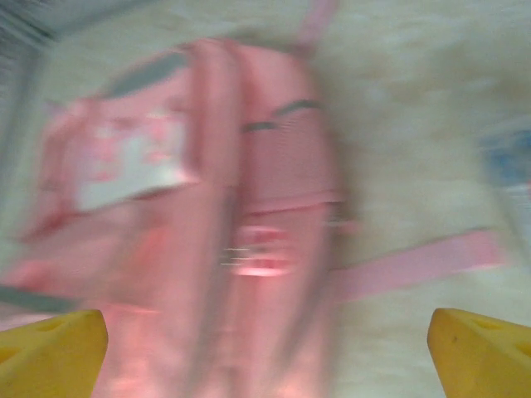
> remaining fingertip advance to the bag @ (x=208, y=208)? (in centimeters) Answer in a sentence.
Looking down the gripper's axis, the fingertips are behind the bag @ (x=208, y=208) by 14.3 cm.
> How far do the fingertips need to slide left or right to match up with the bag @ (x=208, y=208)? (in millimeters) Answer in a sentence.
For the fingers to line up with the bag @ (x=208, y=208), the hand should shift 41 mm to the left.
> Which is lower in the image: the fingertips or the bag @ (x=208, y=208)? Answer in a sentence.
The fingertips are lower in the image.
